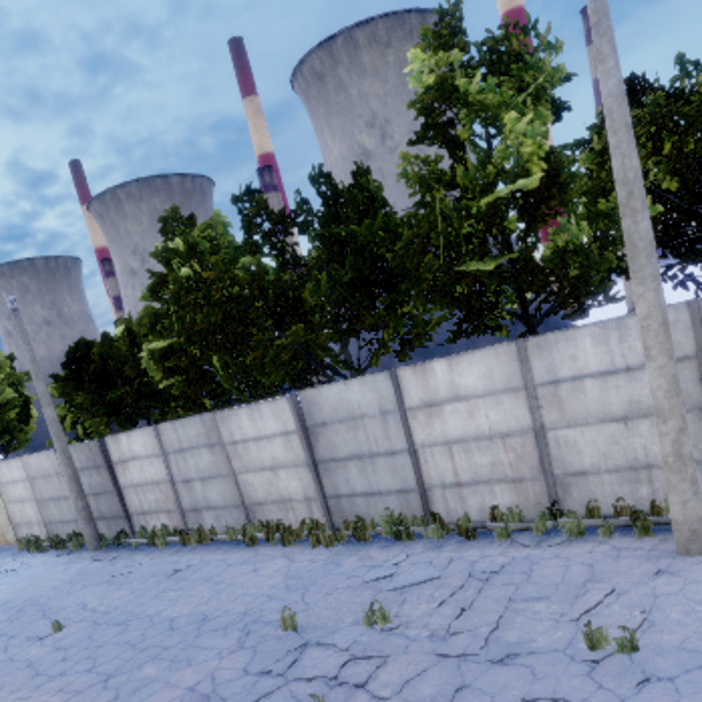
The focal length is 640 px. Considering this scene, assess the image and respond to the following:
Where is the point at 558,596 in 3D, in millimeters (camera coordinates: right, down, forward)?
(3129, 3720, 9225)

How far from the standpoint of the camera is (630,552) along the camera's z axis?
1029 centimetres

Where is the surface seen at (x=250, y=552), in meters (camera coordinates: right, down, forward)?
(-2.66, 5.35, 16.27)

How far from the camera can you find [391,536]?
1454 cm

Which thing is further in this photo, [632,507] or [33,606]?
[33,606]

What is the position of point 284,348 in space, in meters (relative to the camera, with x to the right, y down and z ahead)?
(-1.91, 0.08, 18.71)

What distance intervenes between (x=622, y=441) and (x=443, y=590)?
4.42 metres

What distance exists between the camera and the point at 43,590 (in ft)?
58.3

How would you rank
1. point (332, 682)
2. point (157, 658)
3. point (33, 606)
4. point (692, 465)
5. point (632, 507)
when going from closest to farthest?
point (332, 682), point (692, 465), point (157, 658), point (632, 507), point (33, 606)

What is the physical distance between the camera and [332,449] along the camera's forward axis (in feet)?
52.2

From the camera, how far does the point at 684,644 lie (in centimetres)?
719

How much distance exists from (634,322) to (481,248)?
4649 mm

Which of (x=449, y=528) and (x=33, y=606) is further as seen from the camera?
(x=33, y=606)

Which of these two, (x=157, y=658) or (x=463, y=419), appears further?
(x=463, y=419)

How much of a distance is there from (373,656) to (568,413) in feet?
20.4

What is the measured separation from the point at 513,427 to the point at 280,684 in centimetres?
703

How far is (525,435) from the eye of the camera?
509 inches

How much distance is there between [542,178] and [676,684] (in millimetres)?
11716

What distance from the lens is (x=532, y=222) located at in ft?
50.8

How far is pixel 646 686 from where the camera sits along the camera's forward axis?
6.53 m

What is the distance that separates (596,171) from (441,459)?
7.39 metres

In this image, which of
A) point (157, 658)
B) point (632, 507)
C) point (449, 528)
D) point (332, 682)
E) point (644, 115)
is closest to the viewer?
point (332, 682)

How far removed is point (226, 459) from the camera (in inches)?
720
